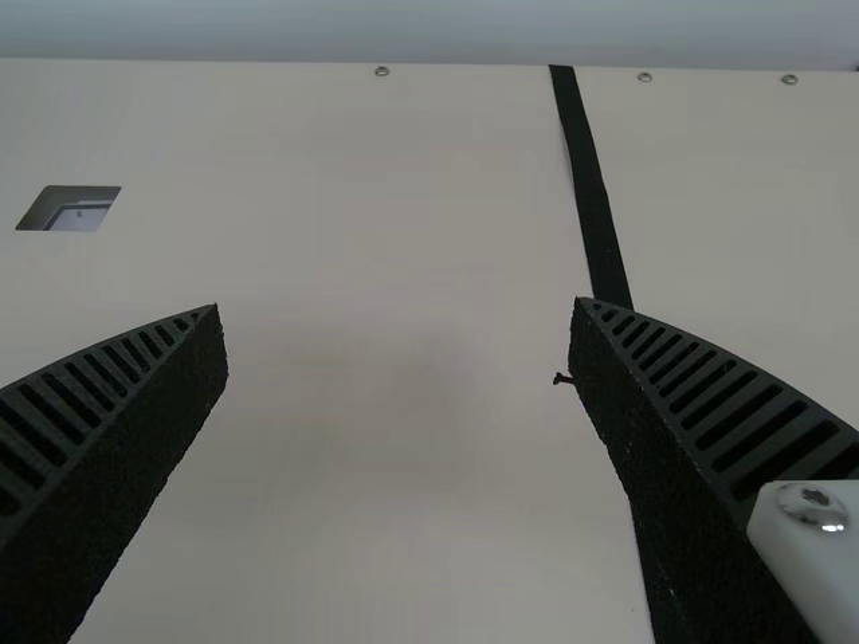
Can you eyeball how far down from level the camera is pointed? approx. 53°
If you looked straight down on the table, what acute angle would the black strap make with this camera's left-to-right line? approx. 88°
